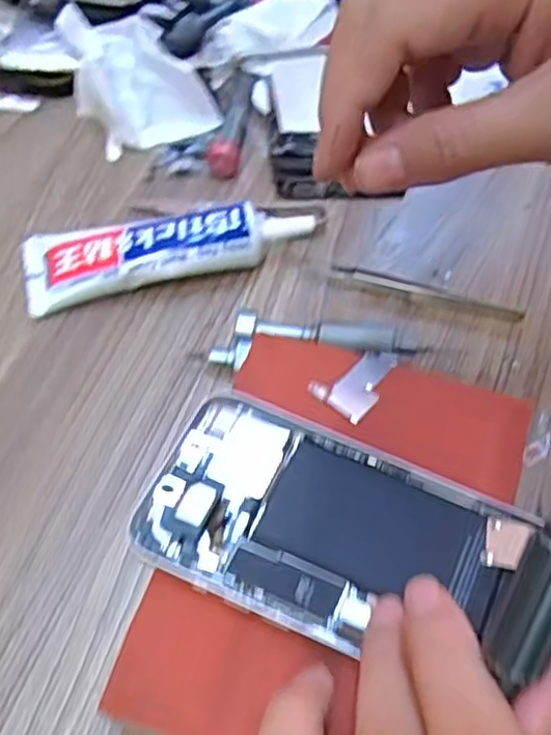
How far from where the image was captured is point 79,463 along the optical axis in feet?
0.976

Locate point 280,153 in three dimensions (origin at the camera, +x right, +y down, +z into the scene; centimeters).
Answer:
(0.3, -11.0, 40.0)

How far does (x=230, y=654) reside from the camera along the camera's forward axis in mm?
214

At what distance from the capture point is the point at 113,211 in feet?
1.283

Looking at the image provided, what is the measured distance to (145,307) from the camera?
34.8 centimetres

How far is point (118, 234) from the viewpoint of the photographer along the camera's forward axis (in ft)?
1.147

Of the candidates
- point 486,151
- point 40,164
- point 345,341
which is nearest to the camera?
point 486,151

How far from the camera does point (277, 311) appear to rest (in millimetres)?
351

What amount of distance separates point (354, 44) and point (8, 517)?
0.215 m

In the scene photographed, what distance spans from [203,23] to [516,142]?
27.4 centimetres

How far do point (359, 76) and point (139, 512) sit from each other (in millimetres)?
161

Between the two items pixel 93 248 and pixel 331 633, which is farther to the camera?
pixel 93 248

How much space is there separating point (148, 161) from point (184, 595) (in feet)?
0.873

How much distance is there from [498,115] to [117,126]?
0.237m

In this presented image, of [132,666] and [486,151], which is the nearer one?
[132,666]

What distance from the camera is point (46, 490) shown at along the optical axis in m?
0.289

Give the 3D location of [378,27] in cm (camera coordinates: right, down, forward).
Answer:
(3.3, -10.5, 24.4)

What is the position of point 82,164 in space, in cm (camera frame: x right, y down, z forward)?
(-10.5, -10.7, 40.9)

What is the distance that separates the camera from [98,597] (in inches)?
10.30

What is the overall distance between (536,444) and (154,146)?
0.861 feet

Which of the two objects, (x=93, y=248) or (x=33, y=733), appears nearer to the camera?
(x=33, y=733)

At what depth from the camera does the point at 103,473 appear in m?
0.295

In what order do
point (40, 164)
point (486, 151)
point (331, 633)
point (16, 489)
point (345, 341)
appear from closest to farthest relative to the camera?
point (331, 633)
point (486, 151)
point (16, 489)
point (345, 341)
point (40, 164)
